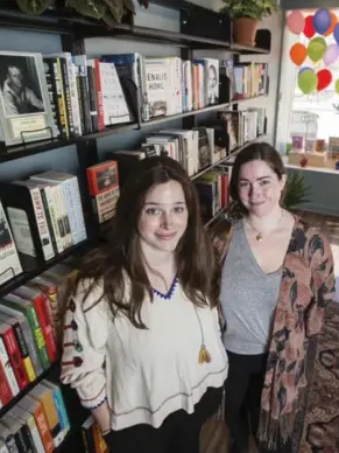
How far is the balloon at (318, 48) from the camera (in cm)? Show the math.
Opposite edges: (316, 37), (316, 62)
Physical span ≈ 30.0 cm
Span in the image = 62 - 37 = 25 px
Focal length ≈ 340 px
Depth = focal length × physical span / span in the image = 340 × 30.0 / 25 = 408.0 cm
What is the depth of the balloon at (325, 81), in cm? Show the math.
Opposite edges: (323, 68), (323, 90)
Physical span ≈ 26.1 cm
Span in the image = 90 - 68 = 22 px
Depth = focal length × physical span / span in the image = 340 × 26.1 / 22 = 403.4 cm
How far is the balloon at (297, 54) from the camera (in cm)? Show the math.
Opposite edges: (298, 42), (298, 66)
Physical span ≈ 29.3 cm
Span in the image = 66 - 42 = 24 px
Depth = focal length × physical span / span in the image = 340 × 29.3 / 24 = 415.1 cm
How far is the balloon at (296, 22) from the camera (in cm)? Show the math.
Opposite edges: (295, 10), (295, 34)
Physical span ≈ 28.1 cm
Span in the image = 34 - 10 = 24 px
Depth = focal length × physical span / span in the image = 340 × 28.1 / 24 = 398.1 cm
